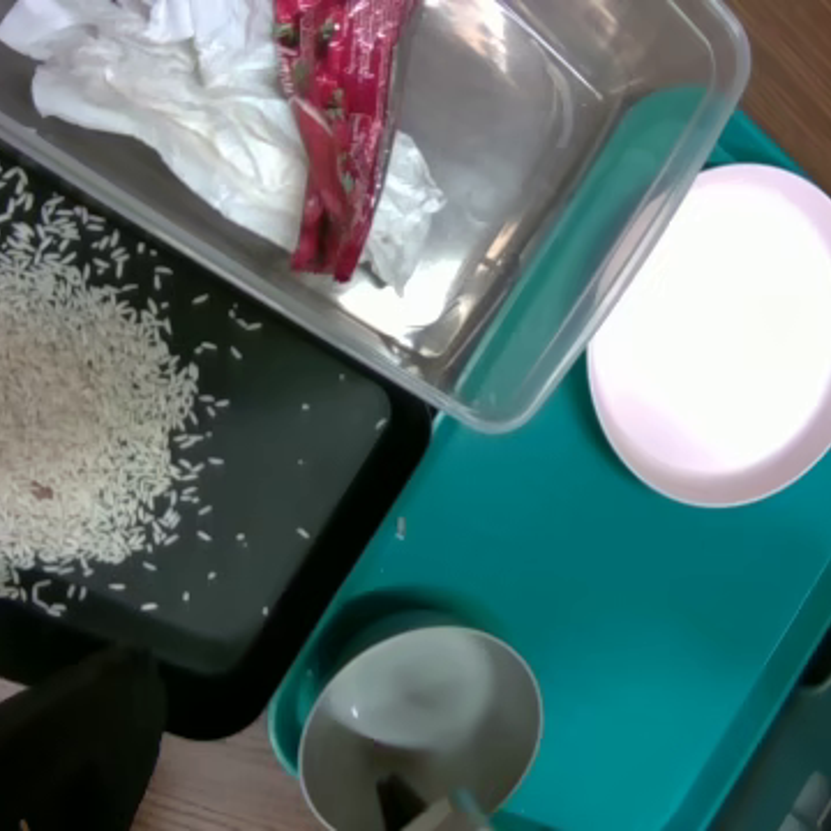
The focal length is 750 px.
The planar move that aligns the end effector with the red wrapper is 2.8 inches to the left and 3.1 inches up.
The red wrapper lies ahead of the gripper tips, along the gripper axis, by 9.8 inches.
